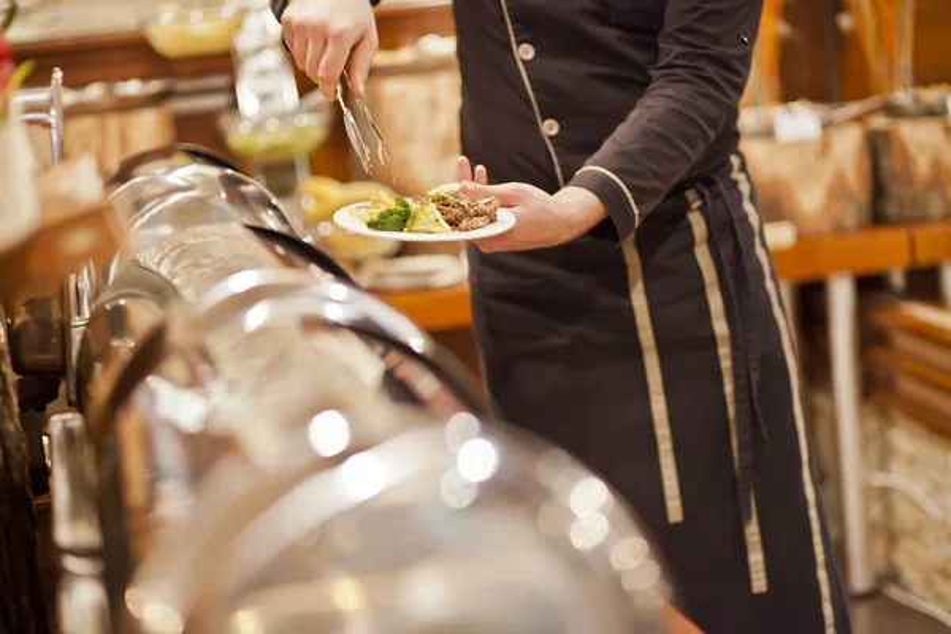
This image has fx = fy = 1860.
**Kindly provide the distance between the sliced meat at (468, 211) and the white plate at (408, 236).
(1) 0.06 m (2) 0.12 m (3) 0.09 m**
(2) 0.12 m

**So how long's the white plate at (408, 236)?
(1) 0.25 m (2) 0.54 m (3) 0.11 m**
(1) 0.25 m

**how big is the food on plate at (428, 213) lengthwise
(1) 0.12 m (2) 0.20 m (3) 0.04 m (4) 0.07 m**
(2) 0.20 m

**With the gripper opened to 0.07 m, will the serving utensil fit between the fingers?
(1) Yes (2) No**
(1) Yes

